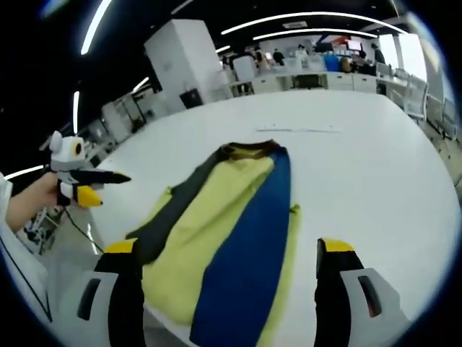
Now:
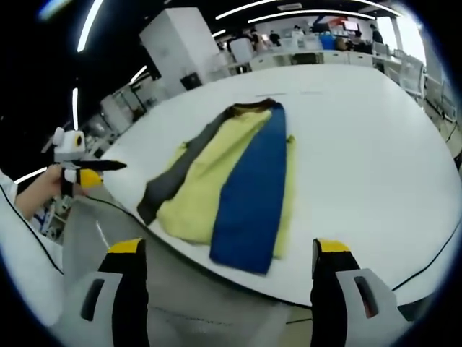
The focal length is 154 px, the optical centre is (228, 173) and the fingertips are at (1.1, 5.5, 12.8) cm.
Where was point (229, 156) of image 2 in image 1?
[218, 223]
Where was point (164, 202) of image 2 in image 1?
[144, 266]
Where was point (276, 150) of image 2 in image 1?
[277, 223]
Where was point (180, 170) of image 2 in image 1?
[162, 229]
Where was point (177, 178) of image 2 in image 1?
[160, 236]
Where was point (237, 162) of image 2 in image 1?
[228, 236]
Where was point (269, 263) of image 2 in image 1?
[255, 346]
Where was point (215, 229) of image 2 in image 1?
[197, 311]
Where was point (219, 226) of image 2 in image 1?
[201, 309]
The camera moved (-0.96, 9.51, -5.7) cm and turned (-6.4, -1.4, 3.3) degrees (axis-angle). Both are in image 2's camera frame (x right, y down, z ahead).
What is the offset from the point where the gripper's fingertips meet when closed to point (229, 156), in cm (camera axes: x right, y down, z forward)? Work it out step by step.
Same point in image 1: (218, 223)
Lens distortion: small
With the camera's turn undone = (218, 223) rotated by (6.4, 1.4, -3.3) degrees = (224, 205)
Disparity in y = 205 - 156 = 49 px
Pixels from centre = 205 - 173 = 32 px
Depth = (focal length * move down - pixels from centre * move ahead) / disparity = (154 * 9.51 - 32 * (-5.7)) / 49 = (1464.54 - (-182.4)) / 49 = 1646.94 / 49 = 33.6 cm
Right of the camera = (x - centre x) * depth / focal length = (229 - 228) * 33.6 / 154 = 0.2 cm
Down from the camera = (y - centre y) * depth / focal length = (156 - 173) * 33.6 / 154 = -3.7 cm
From the fingertips = (right, down, depth) - fingertips = (0.2, -3.7, 33.6) - (1.1, 5.5, 12.8) = (-0.9, -9.2, 20.8) cm
If I closed now, would that point be between the fingertips? no
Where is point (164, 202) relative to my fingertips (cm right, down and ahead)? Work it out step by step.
Same point in image 1: (144, 266)
Lens distortion: too large to triangulate
Depth by eye ~ 29.4 cm
Right of the camera ~ -13.1 cm
Down from the camera ~ 5.8 cm
From the fingertips = (right, down, depth) - fingertips = (-13.1, 5.8, 29.4) - (1.1, 5.5, 12.8) = (-14.2, 0.3, 16.6) cm
If I closed now, would that point be between the fingertips? no
